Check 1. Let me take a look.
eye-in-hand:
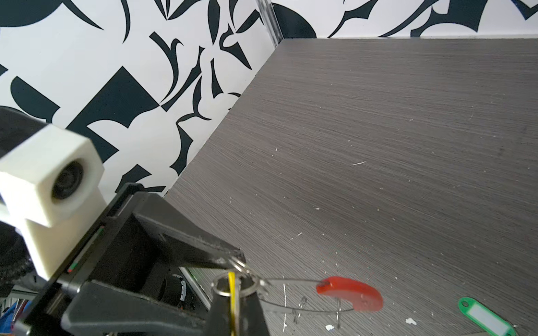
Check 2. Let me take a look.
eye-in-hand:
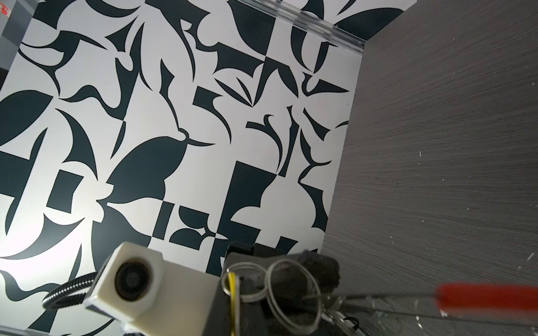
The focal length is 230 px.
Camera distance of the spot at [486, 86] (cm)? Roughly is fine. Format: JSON {"result_cm": 42}
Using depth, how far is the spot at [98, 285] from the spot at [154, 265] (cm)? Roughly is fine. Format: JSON {"result_cm": 3}
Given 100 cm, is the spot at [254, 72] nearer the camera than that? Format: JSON {"result": true}
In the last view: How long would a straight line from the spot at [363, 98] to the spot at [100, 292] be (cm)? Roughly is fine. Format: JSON {"result_cm": 73}
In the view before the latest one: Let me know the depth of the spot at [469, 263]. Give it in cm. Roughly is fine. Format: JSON {"result_cm": 36}
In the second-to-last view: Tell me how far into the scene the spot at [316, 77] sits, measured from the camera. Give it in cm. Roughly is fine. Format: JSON {"result_cm": 65}
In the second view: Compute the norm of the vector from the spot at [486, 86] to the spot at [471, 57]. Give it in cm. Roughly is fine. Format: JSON {"result_cm": 7}
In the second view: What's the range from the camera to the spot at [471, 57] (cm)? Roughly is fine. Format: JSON {"result_cm": 45}
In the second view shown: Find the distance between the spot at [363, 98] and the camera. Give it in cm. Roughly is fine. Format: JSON {"result_cm": 71}
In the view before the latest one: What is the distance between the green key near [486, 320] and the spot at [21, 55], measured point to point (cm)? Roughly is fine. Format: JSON {"result_cm": 84}
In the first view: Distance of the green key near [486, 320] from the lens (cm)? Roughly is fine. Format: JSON {"result_cm": 32}
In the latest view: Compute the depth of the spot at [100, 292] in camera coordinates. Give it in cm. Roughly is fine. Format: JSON {"result_cm": 11}
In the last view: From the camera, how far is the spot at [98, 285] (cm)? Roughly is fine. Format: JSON {"result_cm": 11}
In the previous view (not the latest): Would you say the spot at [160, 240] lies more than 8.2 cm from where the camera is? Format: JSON {"result": true}
